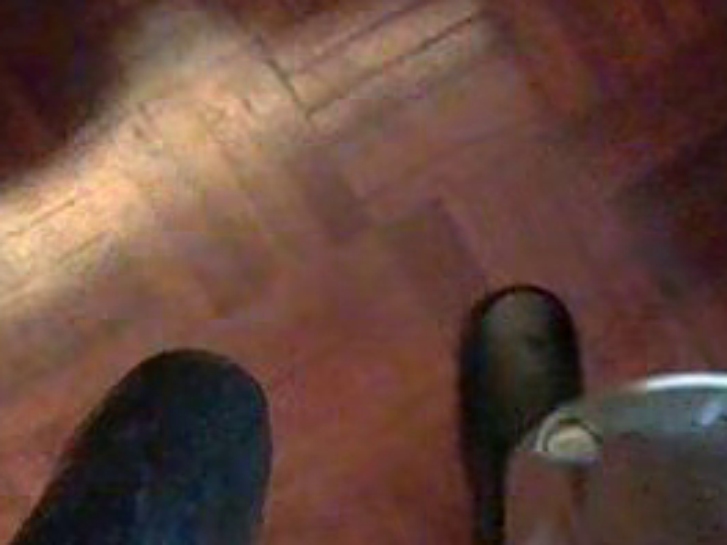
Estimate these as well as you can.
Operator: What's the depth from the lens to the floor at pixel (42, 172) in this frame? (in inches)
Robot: I'd estimate 25.2 inches.
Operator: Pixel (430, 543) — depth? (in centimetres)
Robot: Roughly 64.1 centimetres from the viewpoint.
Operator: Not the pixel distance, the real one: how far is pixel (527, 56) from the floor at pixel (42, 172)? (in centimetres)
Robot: Roughly 27.9 centimetres in a straight line.
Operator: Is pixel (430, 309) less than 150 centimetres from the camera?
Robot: Yes.
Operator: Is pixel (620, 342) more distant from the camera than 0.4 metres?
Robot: Yes.
